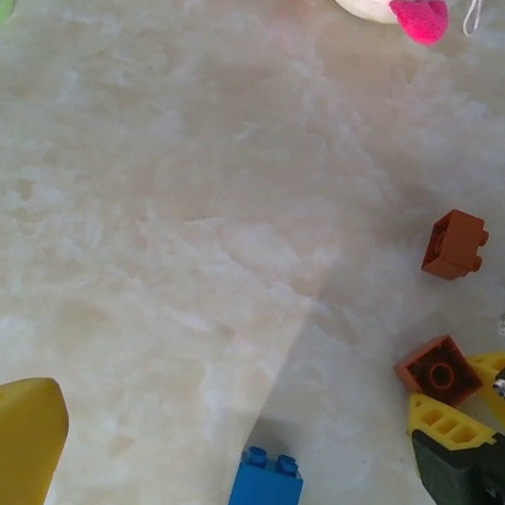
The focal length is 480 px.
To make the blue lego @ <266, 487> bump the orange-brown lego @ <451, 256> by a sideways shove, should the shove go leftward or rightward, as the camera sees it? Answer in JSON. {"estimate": "rightward"}
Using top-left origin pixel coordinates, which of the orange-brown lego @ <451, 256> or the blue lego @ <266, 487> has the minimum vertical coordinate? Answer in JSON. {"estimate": "the orange-brown lego"}
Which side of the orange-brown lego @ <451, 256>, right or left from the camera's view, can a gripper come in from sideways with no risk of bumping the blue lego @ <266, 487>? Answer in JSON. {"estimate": "right"}
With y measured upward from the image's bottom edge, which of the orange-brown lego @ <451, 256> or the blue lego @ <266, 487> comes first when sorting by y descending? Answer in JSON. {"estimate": "the orange-brown lego"}
